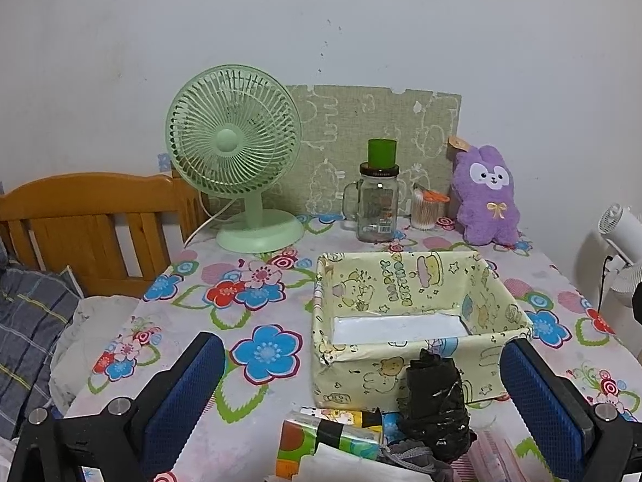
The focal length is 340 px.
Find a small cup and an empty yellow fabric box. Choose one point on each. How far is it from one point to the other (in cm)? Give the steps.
Small cup: at (425, 210), depth: about 68.1 cm
Empty yellow fabric box: at (357, 377), depth: about 26.0 cm
Difference across the image: about 22.0 cm
Depth difference = 68.1 - 26.0 = 42.1 cm
Total distance = sqrt(difference across the image^2 + depth difference^2) = sqrt(22.0^2 + 42.1^2) = 47.5 cm
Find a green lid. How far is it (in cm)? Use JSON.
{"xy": [382, 154], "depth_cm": 57.9}
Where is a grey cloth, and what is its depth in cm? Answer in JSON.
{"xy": [412, 457], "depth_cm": 21.8}
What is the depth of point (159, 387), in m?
0.074
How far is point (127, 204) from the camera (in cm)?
68.0
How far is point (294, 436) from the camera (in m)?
0.213
